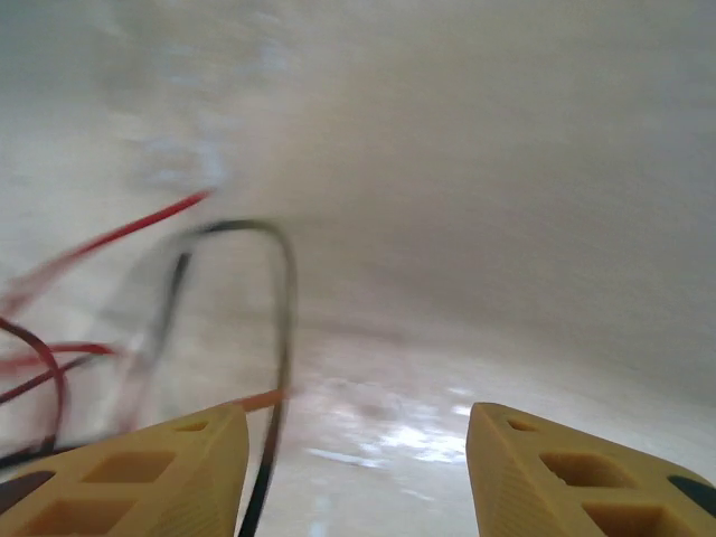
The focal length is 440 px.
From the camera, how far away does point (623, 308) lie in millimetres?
106

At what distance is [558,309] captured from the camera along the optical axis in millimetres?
112

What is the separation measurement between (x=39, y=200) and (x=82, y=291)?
4.6cm

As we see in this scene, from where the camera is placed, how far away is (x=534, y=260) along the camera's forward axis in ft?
0.371

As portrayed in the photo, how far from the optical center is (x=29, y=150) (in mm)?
194

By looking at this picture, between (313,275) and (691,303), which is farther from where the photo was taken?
(313,275)

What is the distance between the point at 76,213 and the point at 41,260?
0.116 feet

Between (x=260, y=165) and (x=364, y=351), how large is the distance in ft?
0.227

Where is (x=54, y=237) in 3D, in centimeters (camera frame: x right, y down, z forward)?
(-13.5, -1.3, 19.6)

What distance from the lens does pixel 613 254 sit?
0.105 m

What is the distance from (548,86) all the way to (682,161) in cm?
3.4

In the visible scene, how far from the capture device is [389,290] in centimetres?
13.1

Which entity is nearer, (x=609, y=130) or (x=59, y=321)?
(x=609, y=130)

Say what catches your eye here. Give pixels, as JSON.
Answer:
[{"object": "black cable", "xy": [286, 294]}]

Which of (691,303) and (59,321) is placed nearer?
(691,303)

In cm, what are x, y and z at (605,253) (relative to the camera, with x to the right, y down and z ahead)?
(6.1, -0.3, 10.6)

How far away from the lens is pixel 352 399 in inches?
5.57

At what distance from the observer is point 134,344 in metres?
0.182
